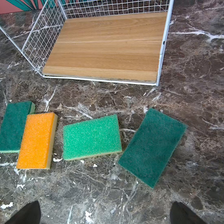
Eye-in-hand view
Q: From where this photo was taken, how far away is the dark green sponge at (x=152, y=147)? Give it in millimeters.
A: 241 mm.
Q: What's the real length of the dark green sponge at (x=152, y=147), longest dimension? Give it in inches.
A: About 4.5 in.
